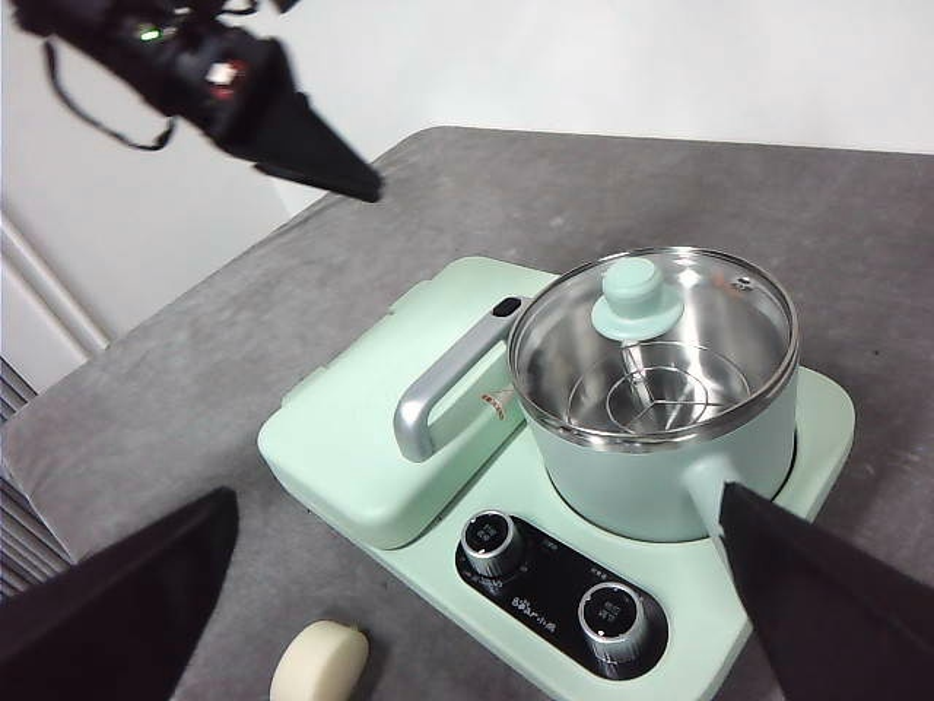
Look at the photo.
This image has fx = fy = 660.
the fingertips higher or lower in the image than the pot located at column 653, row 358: lower
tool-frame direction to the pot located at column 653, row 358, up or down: down
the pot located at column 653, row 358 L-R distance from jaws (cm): right 10
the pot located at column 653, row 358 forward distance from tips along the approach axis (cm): 26
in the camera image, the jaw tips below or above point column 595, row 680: above
